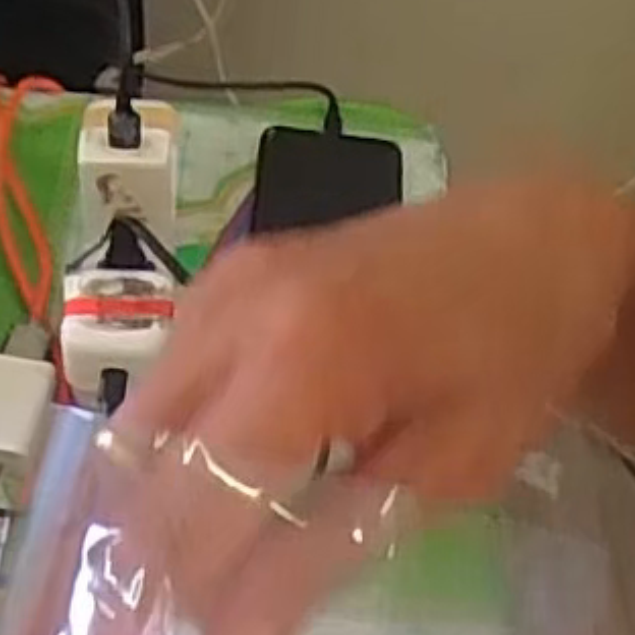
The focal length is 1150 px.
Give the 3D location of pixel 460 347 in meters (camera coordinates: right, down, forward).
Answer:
(0.025, 0.005, 0.201)

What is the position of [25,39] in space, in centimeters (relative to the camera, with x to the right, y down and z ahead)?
(-23.3, -22.2, 90.6)

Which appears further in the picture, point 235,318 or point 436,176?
point 436,176

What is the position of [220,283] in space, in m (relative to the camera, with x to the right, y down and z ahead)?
(-0.017, -0.006, 0.206)

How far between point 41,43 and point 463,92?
642 mm

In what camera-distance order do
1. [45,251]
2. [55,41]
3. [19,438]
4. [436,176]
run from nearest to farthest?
[19,438]
[45,251]
[436,176]
[55,41]

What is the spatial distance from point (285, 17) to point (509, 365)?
1097 millimetres

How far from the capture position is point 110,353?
0.46 meters

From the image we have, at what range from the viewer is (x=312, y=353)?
0.19 metres

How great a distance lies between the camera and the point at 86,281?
1.552 feet

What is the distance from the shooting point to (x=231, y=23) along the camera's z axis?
1234 mm

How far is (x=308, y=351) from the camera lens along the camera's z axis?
0.617 ft

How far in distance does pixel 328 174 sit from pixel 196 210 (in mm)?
76

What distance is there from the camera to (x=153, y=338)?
0.46 meters

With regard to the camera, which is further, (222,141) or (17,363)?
(222,141)

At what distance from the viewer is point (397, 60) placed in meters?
1.36

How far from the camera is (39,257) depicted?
55.5cm

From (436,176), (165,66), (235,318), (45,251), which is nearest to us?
(235,318)

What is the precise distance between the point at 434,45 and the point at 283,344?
47.62 inches

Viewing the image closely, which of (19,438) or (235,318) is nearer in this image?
(235,318)

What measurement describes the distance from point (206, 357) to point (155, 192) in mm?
315

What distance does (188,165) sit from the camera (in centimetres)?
60.0

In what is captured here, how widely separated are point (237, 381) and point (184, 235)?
37.6 centimetres
